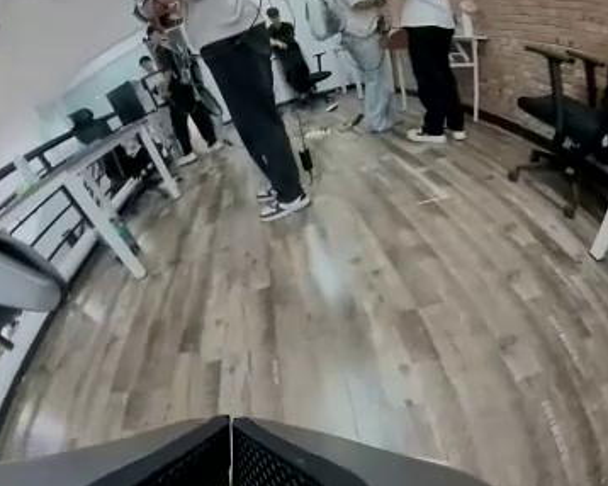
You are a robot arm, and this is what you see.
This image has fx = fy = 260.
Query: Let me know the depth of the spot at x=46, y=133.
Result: about 3436 millimeters
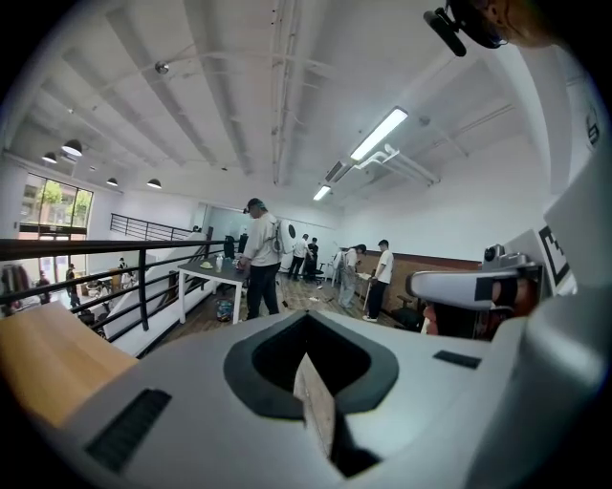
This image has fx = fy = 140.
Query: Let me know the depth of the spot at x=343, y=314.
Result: about 2638 millimeters
